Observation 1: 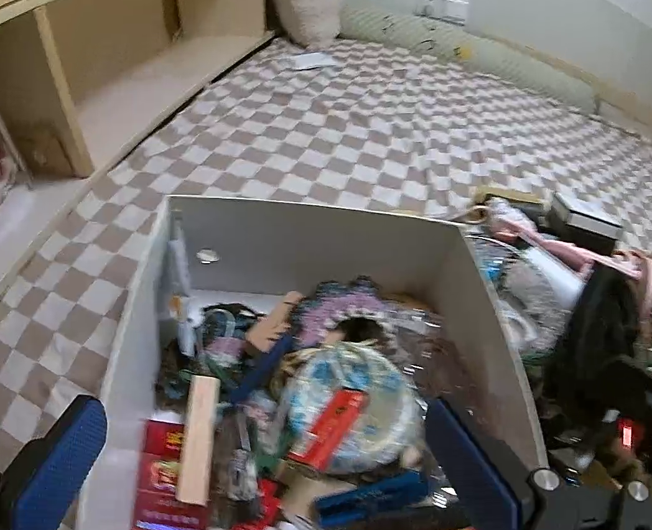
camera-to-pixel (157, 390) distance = 268 mm
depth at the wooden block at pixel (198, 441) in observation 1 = 232 mm
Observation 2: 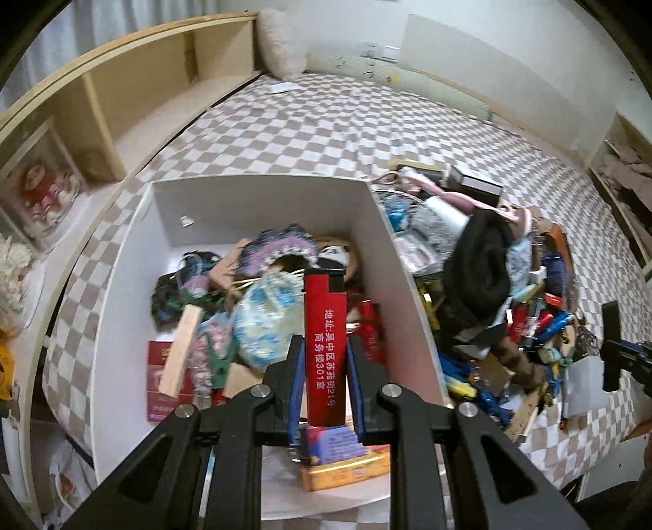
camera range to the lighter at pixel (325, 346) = 109 mm
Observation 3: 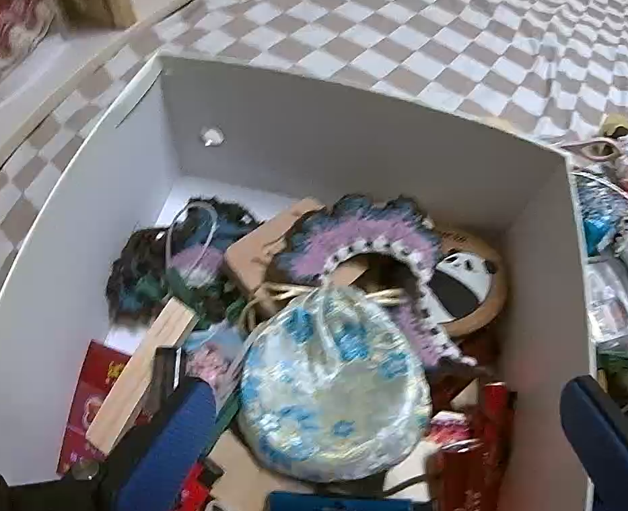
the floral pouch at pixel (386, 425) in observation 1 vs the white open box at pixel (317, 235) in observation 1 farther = the white open box
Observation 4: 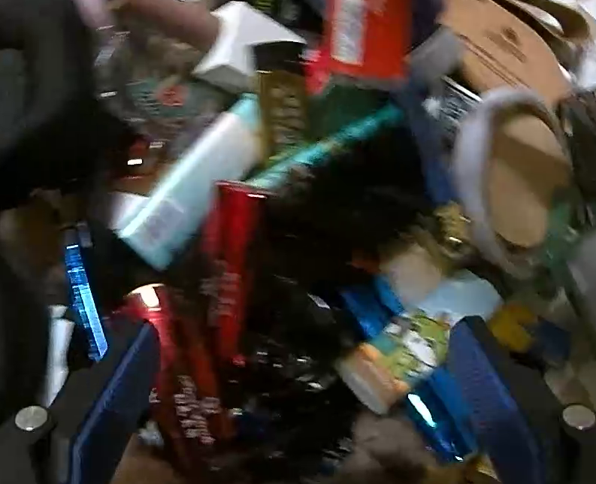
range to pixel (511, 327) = 190 mm
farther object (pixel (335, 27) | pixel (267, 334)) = pixel (267, 334)
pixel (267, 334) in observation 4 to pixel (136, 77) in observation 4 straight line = 112 mm
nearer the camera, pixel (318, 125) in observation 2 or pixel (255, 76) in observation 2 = pixel (318, 125) in observation 2
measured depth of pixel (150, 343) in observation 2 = 215 mm
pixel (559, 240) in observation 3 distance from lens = 198 mm
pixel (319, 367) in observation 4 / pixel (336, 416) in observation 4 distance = 19 mm
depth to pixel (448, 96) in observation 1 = 832 mm
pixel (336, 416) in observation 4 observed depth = 152 mm
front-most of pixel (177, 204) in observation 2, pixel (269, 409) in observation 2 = pixel (269, 409) in observation 2
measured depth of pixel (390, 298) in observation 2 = 242 mm
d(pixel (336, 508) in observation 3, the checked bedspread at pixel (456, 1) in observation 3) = 587 mm
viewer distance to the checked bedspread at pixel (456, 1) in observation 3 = 469 mm
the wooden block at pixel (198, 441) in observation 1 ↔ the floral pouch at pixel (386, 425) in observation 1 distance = 128 mm
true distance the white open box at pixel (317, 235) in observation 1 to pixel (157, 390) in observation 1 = 186 mm
